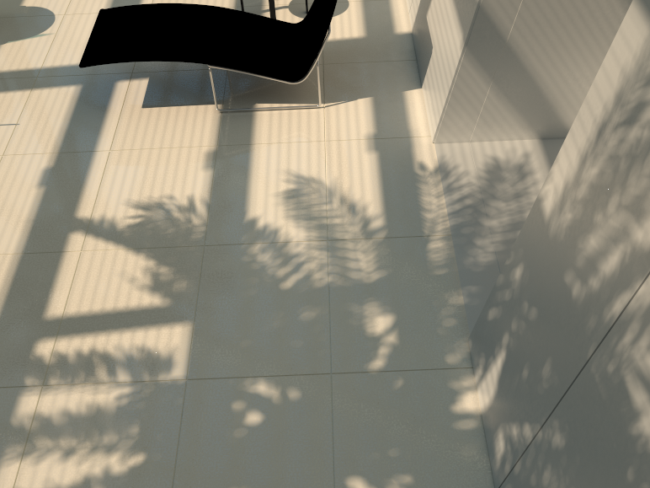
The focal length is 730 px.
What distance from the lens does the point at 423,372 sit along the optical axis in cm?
407

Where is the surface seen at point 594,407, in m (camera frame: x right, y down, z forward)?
(1.02, 0.61, 2.69)

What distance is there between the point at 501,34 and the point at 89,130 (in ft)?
10.5

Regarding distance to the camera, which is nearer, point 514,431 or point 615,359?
point 615,359

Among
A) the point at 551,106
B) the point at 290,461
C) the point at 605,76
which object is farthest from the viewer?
the point at 551,106

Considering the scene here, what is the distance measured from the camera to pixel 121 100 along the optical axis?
6366mm

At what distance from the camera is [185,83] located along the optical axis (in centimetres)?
653

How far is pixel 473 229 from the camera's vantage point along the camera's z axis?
496 cm

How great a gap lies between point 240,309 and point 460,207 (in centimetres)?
171

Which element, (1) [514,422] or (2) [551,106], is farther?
(2) [551,106]

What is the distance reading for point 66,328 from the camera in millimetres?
4459

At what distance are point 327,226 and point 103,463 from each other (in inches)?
86.0

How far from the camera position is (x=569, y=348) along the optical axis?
2.97 meters

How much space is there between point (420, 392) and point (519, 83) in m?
2.53

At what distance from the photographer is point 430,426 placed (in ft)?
12.5

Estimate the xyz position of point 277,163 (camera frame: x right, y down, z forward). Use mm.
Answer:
(-350, -582, 5623)

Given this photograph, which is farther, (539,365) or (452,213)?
(452,213)

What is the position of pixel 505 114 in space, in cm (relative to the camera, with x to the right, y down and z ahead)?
(132, -92, 556)

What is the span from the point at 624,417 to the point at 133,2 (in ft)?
21.8

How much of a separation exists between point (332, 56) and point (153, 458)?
13.7ft

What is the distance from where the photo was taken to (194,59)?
19.4 feet

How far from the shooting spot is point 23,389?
4116 mm

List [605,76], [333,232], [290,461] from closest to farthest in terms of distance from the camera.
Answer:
[605,76], [290,461], [333,232]
